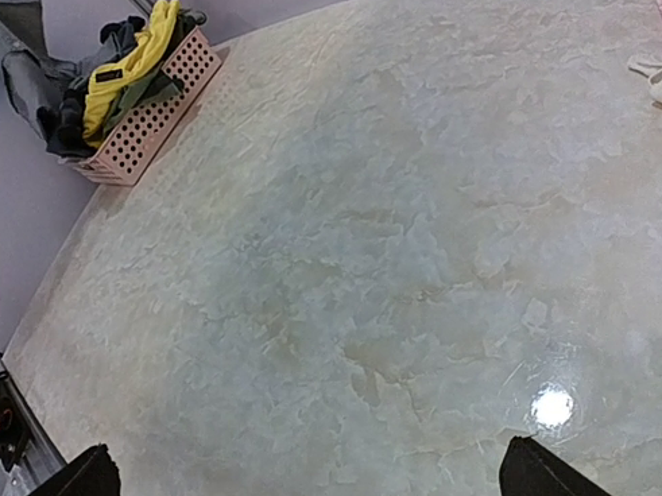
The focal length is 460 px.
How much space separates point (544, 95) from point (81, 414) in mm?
539

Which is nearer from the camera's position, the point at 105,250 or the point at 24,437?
the point at 24,437

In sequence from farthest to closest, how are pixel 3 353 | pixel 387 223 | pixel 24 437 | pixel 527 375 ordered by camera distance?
pixel 3 353 → pixel 24 437 → pixel 387 223 → pixel 527 375

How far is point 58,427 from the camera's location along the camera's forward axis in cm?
43.4

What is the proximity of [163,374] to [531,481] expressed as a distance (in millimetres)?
367

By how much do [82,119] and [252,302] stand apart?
0.428 m

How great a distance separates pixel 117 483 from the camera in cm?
9.2

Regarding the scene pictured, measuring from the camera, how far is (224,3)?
74.7cm

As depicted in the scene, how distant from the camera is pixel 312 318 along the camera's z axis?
1.095 ft

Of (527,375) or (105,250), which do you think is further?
(105,250)

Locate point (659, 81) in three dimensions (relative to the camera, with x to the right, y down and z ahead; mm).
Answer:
(233, -115, 252)

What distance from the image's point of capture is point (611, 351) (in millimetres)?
211

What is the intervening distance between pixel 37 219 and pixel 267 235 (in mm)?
553

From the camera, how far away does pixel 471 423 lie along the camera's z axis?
23.3 centimetres

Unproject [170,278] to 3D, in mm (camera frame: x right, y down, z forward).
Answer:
(-168, 32, 462)

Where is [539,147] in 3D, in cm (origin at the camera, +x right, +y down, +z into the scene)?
(15.1, -7.1, 30.4)

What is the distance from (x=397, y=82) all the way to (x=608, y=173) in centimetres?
23.7

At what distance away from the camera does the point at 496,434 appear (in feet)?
0.730

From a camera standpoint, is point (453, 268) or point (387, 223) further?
point (387, 223)

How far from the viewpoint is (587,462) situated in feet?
0.617

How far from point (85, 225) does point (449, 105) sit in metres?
0.604

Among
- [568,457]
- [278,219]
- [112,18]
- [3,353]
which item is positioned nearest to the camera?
[568,457]

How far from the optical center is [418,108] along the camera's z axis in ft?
1.301
